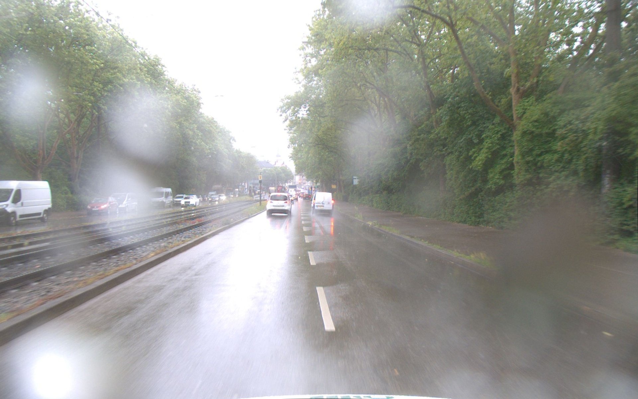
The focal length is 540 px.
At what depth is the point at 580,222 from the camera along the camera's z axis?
15.9m

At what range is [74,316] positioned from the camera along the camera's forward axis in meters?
6.76

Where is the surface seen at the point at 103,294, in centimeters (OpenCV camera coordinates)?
(-337, 143, 821)

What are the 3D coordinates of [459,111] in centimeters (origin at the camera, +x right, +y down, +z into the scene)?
(615, -366, 2436)

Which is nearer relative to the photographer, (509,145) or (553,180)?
(553,180)

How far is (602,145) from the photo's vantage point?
14.3 meters

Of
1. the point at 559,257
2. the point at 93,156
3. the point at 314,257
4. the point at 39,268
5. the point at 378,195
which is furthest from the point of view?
the point at 93,156

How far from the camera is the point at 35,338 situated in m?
5.82

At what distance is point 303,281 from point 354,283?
2.99ft

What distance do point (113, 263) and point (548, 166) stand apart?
44.1ft

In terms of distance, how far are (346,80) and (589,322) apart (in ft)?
98.0

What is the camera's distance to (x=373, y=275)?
35.0ft

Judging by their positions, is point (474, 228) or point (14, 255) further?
point (474, 228)

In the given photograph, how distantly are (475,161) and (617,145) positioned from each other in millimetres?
7206

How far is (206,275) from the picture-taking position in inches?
405

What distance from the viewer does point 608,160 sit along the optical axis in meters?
15.1

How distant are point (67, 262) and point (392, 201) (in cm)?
3707

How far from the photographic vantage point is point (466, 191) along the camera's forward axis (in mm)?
25864

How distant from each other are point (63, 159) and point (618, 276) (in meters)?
61.4

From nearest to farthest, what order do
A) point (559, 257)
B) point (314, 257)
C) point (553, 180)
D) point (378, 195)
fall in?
point (559, 257) → point (314, 257) → point (553, 180) → point (378, 195)

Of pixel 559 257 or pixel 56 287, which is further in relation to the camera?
pixel 559 257

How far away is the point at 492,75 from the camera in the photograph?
23225 millimetres

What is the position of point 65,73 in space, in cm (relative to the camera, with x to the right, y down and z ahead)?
(-2440, -1102, 5069)
